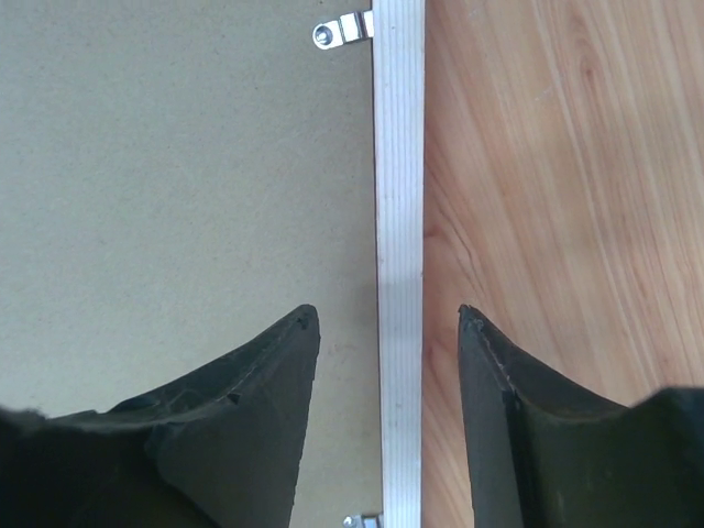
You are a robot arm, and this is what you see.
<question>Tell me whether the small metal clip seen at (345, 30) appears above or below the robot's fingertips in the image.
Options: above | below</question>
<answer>above</answer>
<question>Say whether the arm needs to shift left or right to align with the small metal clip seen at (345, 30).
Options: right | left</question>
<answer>left</answer>
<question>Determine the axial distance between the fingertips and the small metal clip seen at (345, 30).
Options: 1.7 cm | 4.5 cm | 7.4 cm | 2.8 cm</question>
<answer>7.4 cm</answer>
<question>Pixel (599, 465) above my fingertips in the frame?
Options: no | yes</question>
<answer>no</answer>
